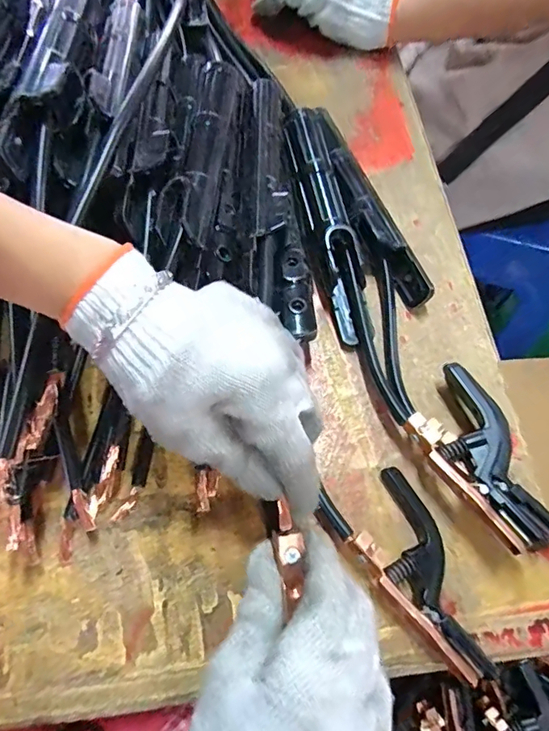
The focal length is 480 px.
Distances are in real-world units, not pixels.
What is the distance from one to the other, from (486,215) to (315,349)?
343 mm

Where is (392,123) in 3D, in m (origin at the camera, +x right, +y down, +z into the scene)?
(0.107, -0.219, 0.434)

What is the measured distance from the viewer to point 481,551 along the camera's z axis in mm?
296

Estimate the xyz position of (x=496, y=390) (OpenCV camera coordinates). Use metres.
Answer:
(0.157, 0.018, 0.337)

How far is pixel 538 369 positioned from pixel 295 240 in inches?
9.05

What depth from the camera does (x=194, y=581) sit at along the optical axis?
293 millimetres

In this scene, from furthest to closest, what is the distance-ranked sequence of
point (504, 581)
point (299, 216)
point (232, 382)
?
point (299, 216) → point (504, 581) → point (232, 382)

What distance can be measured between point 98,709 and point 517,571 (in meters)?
0.257

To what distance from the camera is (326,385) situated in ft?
1.119

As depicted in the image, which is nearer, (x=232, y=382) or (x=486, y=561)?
(x=232, y=382)

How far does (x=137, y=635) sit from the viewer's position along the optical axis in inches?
11.13

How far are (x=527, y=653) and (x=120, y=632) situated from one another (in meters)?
0.238

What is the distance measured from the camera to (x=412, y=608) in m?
0.269

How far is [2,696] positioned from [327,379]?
270 mm

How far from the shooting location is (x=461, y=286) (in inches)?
14.74

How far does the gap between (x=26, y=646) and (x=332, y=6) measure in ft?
1.814

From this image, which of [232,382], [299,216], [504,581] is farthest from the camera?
[299,216]

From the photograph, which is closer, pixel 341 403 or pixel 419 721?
pixel 341 403

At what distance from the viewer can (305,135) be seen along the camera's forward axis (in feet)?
1.219

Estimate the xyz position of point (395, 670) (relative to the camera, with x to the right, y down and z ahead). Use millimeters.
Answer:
(69, 176, 275)

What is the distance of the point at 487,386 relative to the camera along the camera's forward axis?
0.342 metres

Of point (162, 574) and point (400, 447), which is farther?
point (400, 447)

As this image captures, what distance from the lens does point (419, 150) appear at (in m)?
0.421
